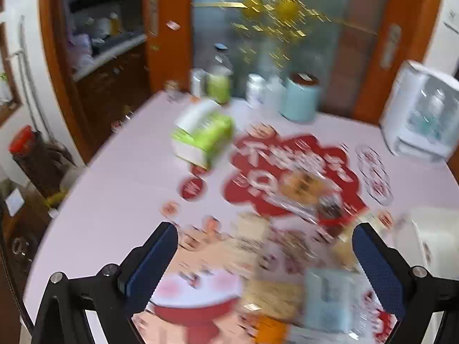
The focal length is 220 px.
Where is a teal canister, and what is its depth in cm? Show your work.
Position in the image: (302, 95)
Edge pixels: (284, 95), (319, 101)
Span in the image = √((319 - 284)² + (101 - 95)²) = 36 px
True span ≈ 10.5 cm
Depth = focal length × true span / span in the image = 220 × 10.5 / 36 = 64.2 cm
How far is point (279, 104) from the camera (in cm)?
64.5
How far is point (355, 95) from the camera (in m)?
0.699
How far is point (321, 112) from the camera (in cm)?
77.5
